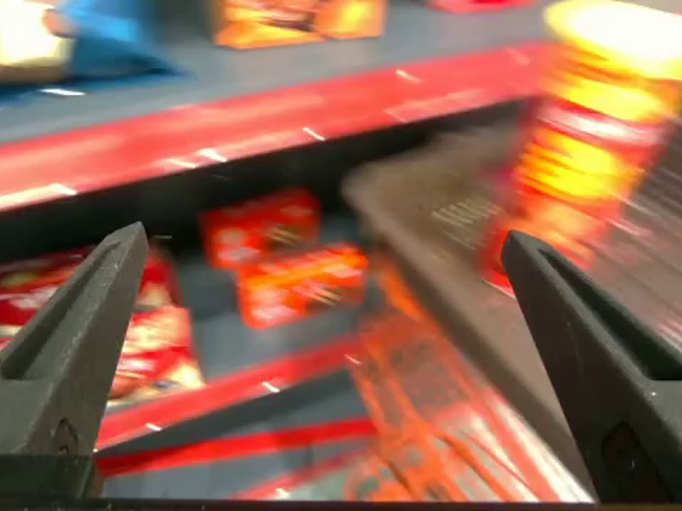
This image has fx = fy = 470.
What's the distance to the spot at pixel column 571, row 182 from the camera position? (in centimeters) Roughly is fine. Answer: 31cm
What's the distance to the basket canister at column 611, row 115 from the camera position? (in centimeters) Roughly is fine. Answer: 28cm
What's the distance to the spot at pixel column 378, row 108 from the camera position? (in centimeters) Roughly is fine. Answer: 38cm
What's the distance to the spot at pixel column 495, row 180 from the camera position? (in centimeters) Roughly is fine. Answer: 44cm
